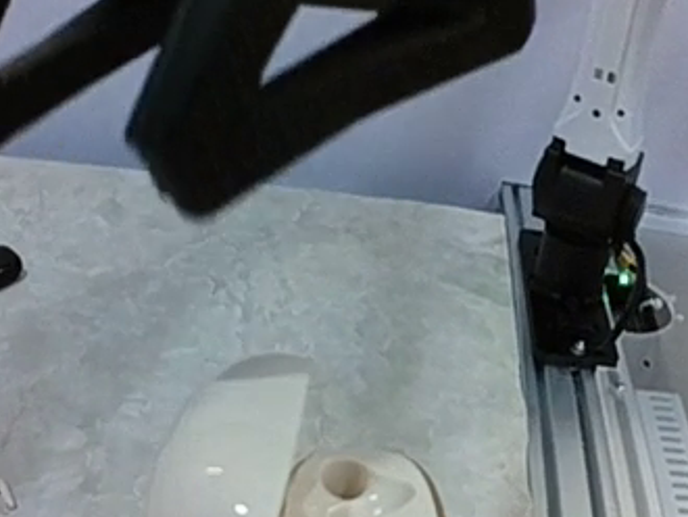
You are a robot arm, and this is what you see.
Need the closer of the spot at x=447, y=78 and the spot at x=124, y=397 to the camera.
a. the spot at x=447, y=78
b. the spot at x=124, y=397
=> a
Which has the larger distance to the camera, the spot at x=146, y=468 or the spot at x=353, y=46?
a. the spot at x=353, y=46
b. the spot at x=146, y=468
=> b
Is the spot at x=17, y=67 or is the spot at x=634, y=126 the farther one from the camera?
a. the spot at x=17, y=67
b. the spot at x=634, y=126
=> b
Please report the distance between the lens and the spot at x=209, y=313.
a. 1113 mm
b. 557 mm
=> b
